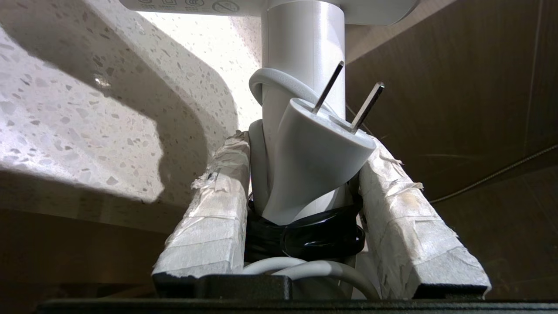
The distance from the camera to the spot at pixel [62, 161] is 12.0cm.
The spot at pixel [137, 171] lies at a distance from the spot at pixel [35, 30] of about 7.7cm.
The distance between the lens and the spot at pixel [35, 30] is 12.6cm.
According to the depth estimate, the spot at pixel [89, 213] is 12.7cm from the camera.
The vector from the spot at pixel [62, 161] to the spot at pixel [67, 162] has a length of 0.2cm.
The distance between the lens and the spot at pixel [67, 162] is 12.2cm.
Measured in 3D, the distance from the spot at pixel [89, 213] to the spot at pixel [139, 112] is 6.3cm.
